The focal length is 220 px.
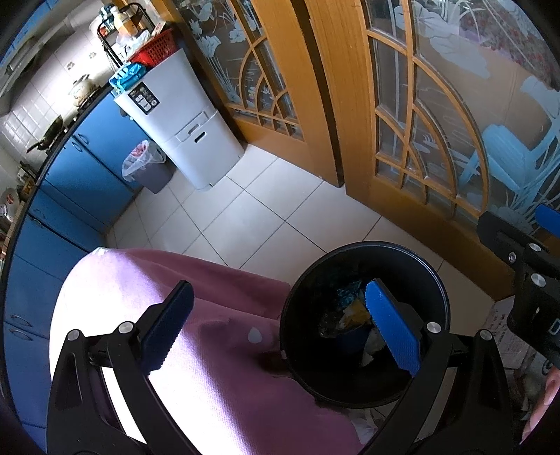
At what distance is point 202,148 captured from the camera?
0.97 metres

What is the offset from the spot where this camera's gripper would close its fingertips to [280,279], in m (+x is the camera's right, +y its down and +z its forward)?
(0.004, 0.162, 0.640)

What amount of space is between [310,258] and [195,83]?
2.932 ft

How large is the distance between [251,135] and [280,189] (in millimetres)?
360

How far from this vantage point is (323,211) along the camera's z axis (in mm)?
842

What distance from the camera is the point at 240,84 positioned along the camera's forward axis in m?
0.71

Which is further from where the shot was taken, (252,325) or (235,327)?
(252,325)

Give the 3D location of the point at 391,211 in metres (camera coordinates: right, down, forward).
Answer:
(0.386, -0.048, 0.673)

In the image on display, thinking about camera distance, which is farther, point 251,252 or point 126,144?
point 126,144

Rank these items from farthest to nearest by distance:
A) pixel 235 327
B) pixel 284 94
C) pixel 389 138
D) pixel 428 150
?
pixel 284 94, pixel 389 138, pixel 428 150, pixel 235 327

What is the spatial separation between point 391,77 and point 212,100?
91.5cm

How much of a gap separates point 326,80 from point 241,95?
452 mm

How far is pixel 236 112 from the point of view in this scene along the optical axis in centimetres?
97.8

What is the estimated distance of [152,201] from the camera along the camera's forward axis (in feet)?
4.22

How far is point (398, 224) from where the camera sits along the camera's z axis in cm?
69.6

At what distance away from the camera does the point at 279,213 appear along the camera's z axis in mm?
906

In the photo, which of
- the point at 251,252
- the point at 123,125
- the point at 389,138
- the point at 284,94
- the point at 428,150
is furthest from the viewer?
the point at 123,125

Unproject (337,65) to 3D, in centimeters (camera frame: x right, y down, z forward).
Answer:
(12.9, -35.5, 37.3)

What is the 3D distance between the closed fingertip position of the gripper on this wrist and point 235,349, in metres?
0.12

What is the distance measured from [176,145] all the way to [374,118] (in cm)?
83.3

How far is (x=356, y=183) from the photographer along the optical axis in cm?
72.1

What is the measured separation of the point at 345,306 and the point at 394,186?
38.7 cm

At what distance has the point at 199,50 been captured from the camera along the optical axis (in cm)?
67.2

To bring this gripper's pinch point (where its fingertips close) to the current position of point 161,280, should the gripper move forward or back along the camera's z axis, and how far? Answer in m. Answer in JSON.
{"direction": "forward", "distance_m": 0.063}

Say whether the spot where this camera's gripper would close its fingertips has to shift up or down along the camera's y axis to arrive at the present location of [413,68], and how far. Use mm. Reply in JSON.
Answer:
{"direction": "up", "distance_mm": 312}

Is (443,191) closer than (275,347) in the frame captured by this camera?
No

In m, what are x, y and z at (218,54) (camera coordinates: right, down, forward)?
(-0.241, -0.677, 0.634)
